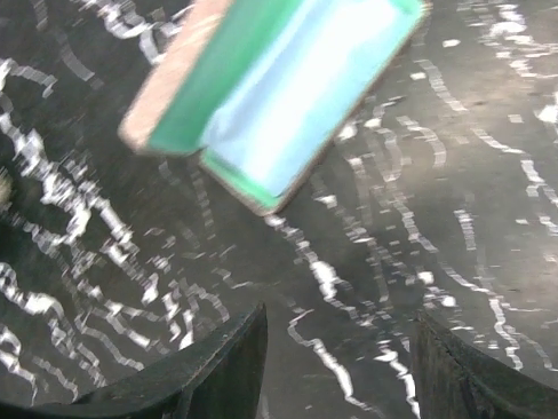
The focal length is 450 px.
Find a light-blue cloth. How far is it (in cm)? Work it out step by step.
Location: (302, 87)
Opposite edges: (269, 50), (348, 112)
Apparent span = sqrt((348 - 269)^2 + (112 - 50)^2) = 100 px
Actual span ≈ 6.1 cm
Depth = focal length * actual span / apparent span = 450 * 6.1 / 100 = 27.4 cm
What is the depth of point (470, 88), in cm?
27.5
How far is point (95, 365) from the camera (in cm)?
36.0
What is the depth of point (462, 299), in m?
0.297
